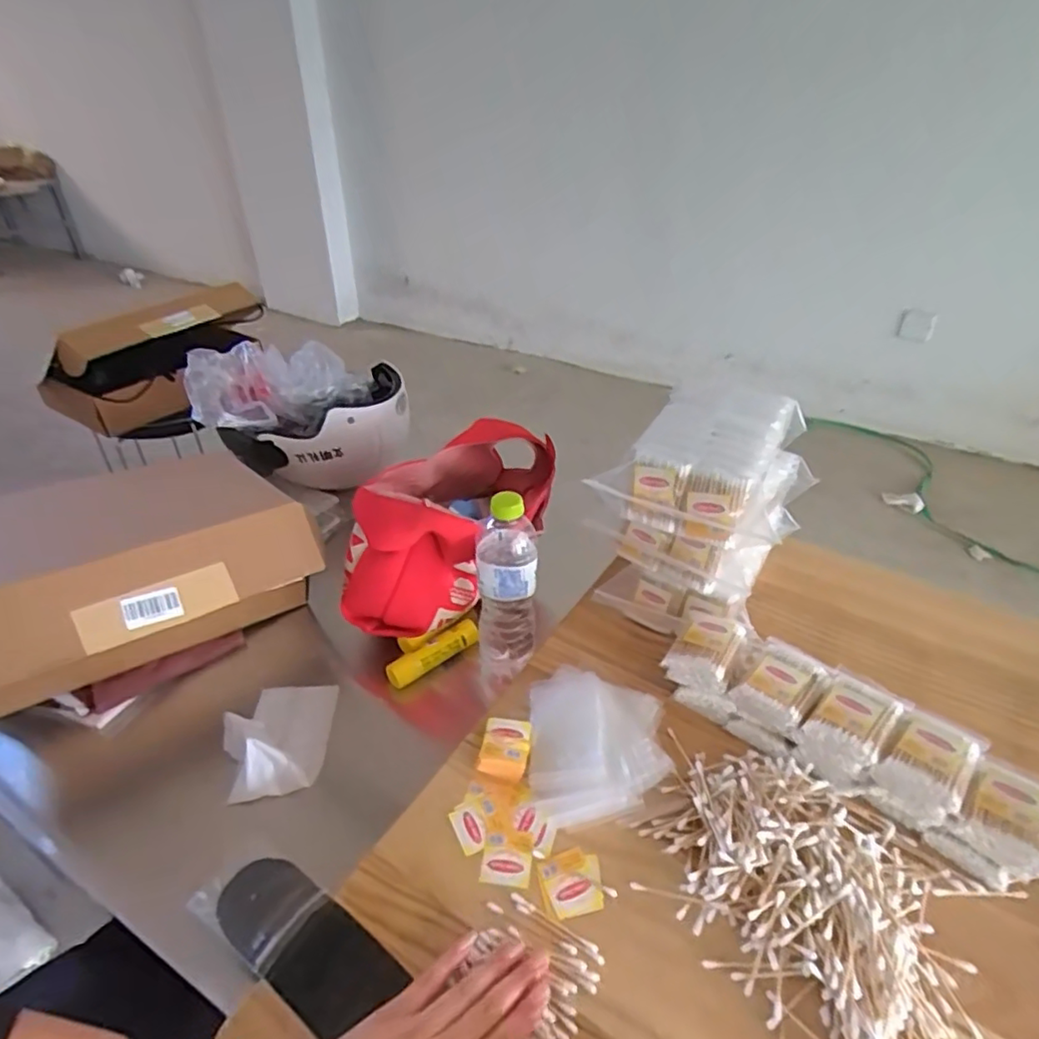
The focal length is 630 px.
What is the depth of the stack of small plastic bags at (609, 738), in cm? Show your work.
Edge pixels: (567, 666), (567, 829)
Real size: about 14.7 cm
Apparent size = 829 - 666 = 163 px
Depth = focal length * real size / apparent size = 630 * 14.7 / 163 = 56.8 cm
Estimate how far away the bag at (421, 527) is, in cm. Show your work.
Edge pixels: (342, 586), (556, 468)
Real size: about 28.8 cm
Apparent size = sqrt((556 - 342)^2 + (586 - 468)^2) = 244 px
Depth = focal length * real size / apparent size = 630 * 28.8 / 244 = 74.4 cm
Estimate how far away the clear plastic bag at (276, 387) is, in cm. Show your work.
Edge pixels: (185, 387), (369, 387)
Real size: about 28.2 cm
Apparent size = 369 - 185 = 184 px
Depth = focal length * real size / apparent size = 630 * 28.2 / 184 = 96.6 cm
